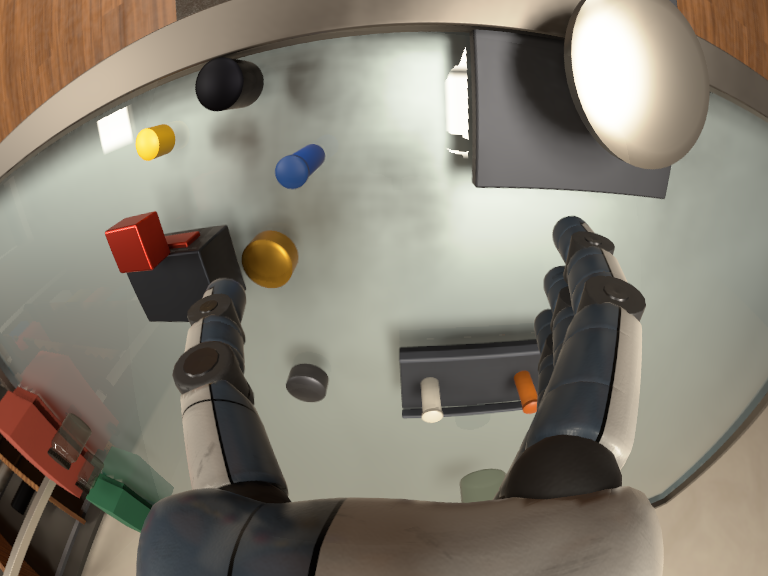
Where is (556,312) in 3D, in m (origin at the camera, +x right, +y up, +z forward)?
(0.065, -0.009, 0.111)

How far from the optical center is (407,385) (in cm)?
32.9

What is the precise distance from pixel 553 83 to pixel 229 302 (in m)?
0.23

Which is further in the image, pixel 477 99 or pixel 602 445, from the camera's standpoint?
pixel 477 99

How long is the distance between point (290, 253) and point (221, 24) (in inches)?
7.00

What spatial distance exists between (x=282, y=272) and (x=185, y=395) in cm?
17.7

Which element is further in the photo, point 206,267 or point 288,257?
point 288,257

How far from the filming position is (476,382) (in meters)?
0.33

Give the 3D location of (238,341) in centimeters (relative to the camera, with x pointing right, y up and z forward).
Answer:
(-5.2, -1.9, 10.7)

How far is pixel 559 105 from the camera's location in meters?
0.17

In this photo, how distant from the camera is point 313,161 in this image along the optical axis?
18.8 cm

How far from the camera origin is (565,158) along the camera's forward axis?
0.20 meters

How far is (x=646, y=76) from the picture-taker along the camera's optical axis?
0.10 metres

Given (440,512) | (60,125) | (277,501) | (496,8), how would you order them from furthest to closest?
1. (60,125)
2. (496,8)
3. (277,501)
4. (440,512)

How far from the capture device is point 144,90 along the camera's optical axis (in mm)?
173

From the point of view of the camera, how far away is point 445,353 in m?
0.29

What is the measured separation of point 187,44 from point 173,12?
1.20 metres

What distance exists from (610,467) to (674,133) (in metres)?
0.19

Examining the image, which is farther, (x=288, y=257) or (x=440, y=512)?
(x=288, y=257)

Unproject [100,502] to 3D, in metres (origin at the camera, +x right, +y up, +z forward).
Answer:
(-1.032, -0.781, 0.682)

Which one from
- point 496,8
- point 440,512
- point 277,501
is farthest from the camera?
point 496,8

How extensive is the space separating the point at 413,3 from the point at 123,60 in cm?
21.1

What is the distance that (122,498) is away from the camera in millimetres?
734
